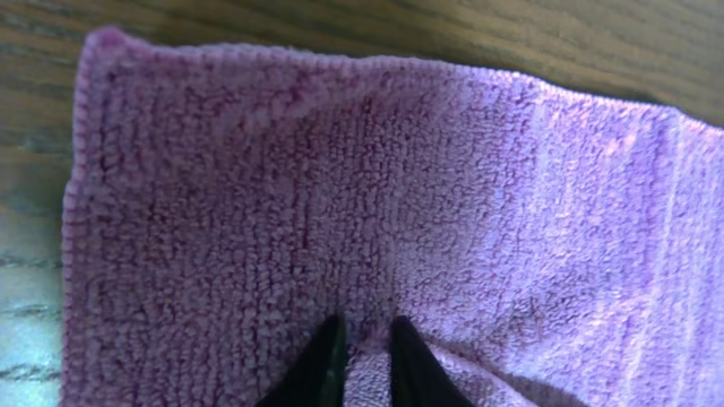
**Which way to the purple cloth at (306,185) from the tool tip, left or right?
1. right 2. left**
2.

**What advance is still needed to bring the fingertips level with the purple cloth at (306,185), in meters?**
0.008 m

